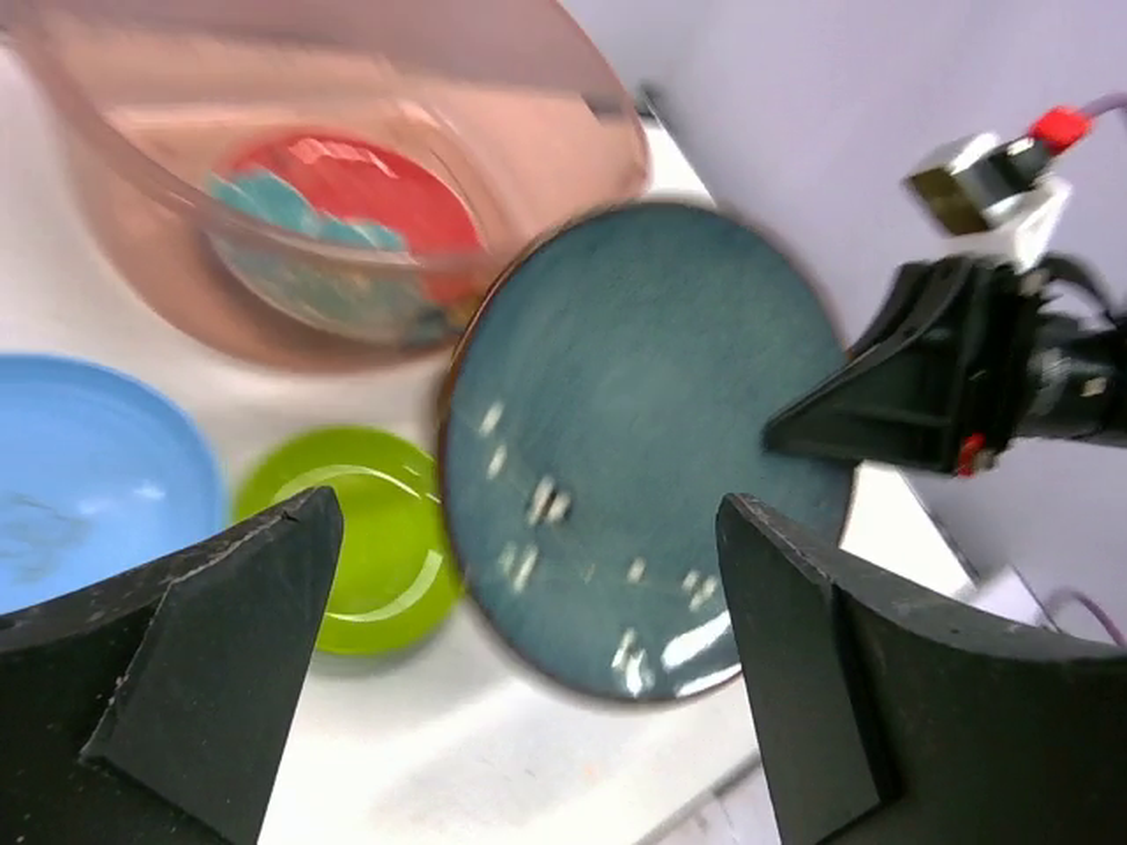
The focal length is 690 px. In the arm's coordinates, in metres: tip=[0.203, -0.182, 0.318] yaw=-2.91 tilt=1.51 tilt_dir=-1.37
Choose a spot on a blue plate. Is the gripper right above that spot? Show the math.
Blue plate: at (627, 361)
Going straight down, the gripper lands at: (288, 749)
Offset right in the picture ≈ 0.075 m
Offset up in the picture ≈ 0.121 m
Picture right, in the arm's axes = (cos(yaw), sin(yaw)) = (cos(-2.91), sin(-2.91)) = (-0.973, -0.230)
Picture up, in the arm's axes = (-sin(yaw), cos(yaw)) = (0.230, -0.973)
Move = offset right × picture right + offset up × picture up = 0.075 × (-0.973, -0.230) + 0.121 × (0.230, -0.973) = (-0.045, -0.135) m
Goal = tip + move = (0.203, -0.182) + (-0.045, -0.135) = (0.158, -0.317) m
Distance to move = √((-0.045)² + (-0.135)²) = 0.142 m
Lined up (within 0.02 m)? 0.142 ≥ 0.02, so no
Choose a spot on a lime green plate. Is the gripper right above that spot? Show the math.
Lime green plate: at (397, 585)
Going straight down, the gripper lands at: (288, 749)
Offset right in the picture ≈ 0.044 m
Offset up in the picture ≈ 0.101 m
Picture right, in the arm's axes = (cos(yaw), sin(yaw)) = (cos(-2.91), sin(-2.91)) = (-0.973, -0.230)
Picture up, in the arm's axes = (-sin(yaw), cos(yaw)) = (0.230, -0.973)
Move = offset right × picture right + offset up × picture up = 0.044 × (-0.973, -0.230) + 0.101 × (0.230, -0.973) = (-0.020, -0.108) m
Goal = tip + move = (0.203, -0.182) + (-0.020, -0.108) = (0.183, -0.290) m
Distance to move = √((-0.020)² + (-0.108)²) = 0.110 m
Lined up (within 0.02 m)? 0.110 ≥ 0.02, so no
